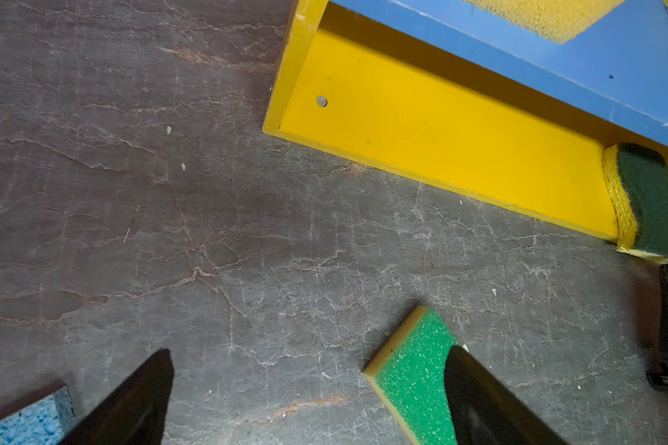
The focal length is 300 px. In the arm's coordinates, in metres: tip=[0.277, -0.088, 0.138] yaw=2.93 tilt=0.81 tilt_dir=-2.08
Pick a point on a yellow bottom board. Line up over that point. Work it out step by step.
Yellow bottom board: at (424, 116)
Where the gripper would land: (256, 323)
Gap right in the picture ≈ 0.148 m
Gap up in the picture ≈ 0.167 m
Picture right, in the arm's axes = (cos(yaw), sin(yaw)) = (cos(2.93), sin(2.93)) = (-0.978, 0.210)
Picture up, in the arm's axes = (-sin(yaw), cos(yaw)) = (-0.210, -0.978)
Move = gap right * picture right + gap up * picture up = 0.148 * (-0.978, 0.210) + 0.167 * (-0.210, -0.978) = (-0.180, -0.132) m
Goal = tip + move = (0.277, -0.088) + (-0.180, -0.132) = (0.097, -0.220) m
Distance to move = sqrt((-0.180)^2 + (-0.132)^2) = 0.223 m
Lined up before the move (within 0.02 m)? 0.223 >= 0.02, so no
